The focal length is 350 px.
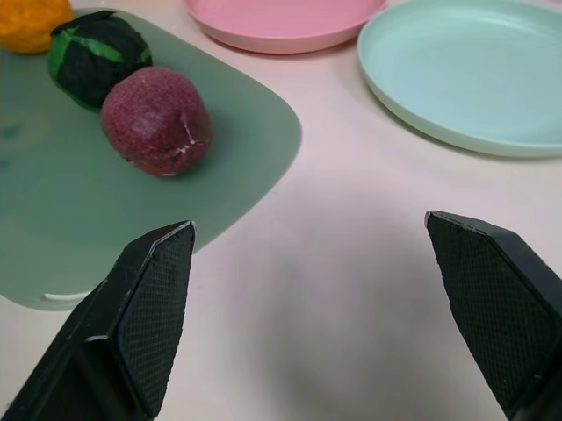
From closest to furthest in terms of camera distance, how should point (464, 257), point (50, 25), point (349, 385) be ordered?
1. point (464, 257)
2. point (349, 385)
3. point (50, 25)

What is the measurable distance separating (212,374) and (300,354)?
0.125 ft

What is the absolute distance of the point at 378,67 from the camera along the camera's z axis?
0.27 m

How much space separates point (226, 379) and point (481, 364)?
0.10 m

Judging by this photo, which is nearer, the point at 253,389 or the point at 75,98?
the point at 253,389

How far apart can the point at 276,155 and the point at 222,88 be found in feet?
0.29

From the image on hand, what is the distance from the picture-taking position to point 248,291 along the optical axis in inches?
6.68

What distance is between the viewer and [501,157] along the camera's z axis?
22.2cm

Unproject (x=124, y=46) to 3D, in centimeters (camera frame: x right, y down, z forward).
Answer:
(-9.5, -10.3, 21.5)

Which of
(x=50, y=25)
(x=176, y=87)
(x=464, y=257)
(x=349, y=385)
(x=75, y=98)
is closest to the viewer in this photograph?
(x=464, y=257)

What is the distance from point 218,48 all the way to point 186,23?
6.4 cm

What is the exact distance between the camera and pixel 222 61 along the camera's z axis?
297 millimetres

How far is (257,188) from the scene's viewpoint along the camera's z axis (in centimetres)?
20.8

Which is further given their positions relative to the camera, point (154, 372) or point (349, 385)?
point (349, 385)

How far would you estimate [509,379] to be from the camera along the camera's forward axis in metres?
0.07

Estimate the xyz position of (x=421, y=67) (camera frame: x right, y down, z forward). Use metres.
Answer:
(0.116, -0.115, 0.276)

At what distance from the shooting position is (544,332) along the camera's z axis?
0.06m

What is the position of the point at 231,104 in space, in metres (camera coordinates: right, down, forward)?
(-0.034, -0.079, 0.259)

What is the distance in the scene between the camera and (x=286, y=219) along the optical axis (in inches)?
7.71

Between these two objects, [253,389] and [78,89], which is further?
[78,89]

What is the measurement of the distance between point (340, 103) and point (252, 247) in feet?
0.46

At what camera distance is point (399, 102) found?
8.99 inches

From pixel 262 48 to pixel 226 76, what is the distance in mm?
39
